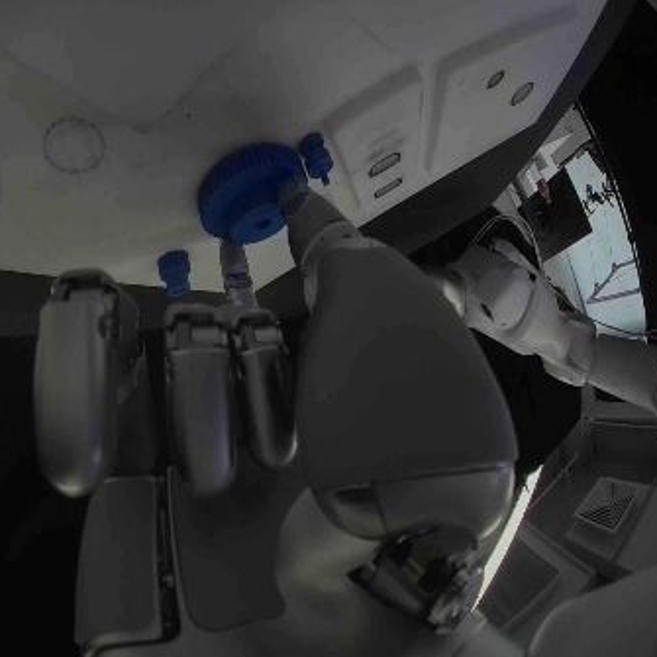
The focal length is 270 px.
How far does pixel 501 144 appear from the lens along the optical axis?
0.236m

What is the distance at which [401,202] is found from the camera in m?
0.271

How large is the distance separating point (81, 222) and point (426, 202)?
34.4 cm

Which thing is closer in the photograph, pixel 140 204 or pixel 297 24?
pixel 297 24

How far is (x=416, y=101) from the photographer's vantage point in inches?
4.33

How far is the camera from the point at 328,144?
127 millimetres

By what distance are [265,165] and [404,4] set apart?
3.14 inches

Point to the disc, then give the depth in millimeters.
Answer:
(250, 191), 112 millimeters

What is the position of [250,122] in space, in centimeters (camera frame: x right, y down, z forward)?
(-3.1, -6.7, 9.1)

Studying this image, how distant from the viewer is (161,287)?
18.1 cm

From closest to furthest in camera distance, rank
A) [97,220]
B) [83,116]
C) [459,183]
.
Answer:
[83,116], [97,220], [459,183]

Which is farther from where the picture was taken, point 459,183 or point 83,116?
point 459,183

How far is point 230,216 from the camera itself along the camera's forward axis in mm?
120

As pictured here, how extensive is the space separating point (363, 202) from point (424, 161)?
6.0cm

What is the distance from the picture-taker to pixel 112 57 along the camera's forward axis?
34 millimetres

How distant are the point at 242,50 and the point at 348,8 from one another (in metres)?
0.038

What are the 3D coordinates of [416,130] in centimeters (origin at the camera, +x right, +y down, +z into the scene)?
(5.5, -9.2, 13.5)

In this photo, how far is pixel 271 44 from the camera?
0.208 ft
